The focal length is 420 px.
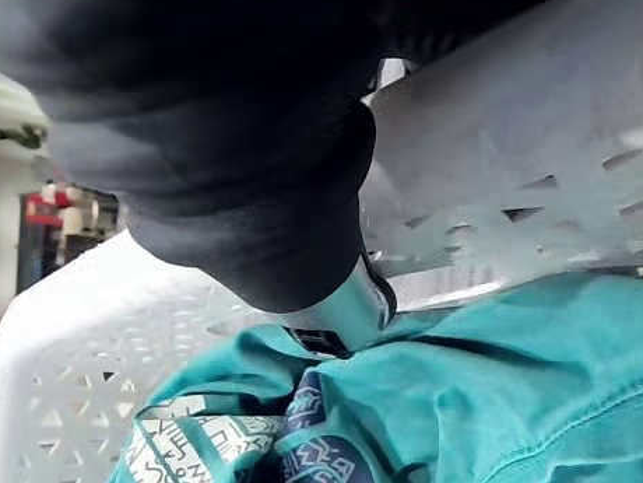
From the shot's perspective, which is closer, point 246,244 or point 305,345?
point 246,244

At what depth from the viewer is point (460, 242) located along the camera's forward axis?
99mm

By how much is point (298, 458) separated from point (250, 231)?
9.9cm

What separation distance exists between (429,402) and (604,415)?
1.91 inches

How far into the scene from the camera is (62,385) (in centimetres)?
17.6

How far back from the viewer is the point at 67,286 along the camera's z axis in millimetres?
148

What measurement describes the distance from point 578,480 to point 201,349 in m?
0.13

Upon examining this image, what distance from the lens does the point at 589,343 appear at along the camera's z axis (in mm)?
106

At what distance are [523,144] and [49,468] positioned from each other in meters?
0.21

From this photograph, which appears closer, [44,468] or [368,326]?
[368,326]

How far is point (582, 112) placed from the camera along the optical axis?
0.217 feet

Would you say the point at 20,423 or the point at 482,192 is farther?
the point at 20,423

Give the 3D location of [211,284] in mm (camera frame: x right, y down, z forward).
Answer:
(-29, 12, 115)

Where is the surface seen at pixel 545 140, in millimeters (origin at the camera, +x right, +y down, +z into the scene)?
(38, -17, 71)

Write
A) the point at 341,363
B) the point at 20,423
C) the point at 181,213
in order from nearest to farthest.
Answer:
1. the point at 181,213
2. the point at 341,363
3. the point at 20,423

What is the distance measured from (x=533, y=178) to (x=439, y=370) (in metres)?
0.07

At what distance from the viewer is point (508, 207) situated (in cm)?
8.4

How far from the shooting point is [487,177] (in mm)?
79

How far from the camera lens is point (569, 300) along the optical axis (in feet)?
0.36

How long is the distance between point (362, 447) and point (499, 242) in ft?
0.26

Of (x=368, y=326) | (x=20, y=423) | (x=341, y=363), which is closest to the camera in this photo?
(x=368, y=326)

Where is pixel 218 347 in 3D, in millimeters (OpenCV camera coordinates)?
(-39, 41, 165)

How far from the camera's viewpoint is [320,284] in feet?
0.27
